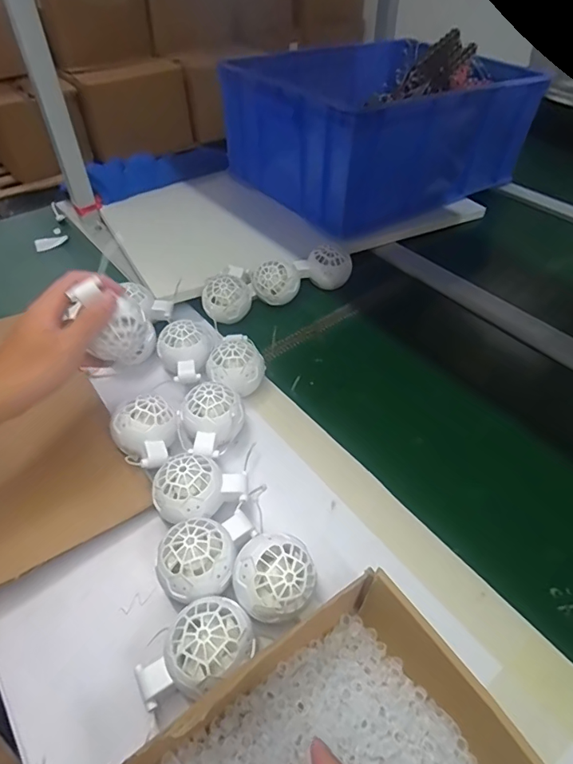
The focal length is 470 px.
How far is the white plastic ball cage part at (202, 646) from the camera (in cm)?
32.4
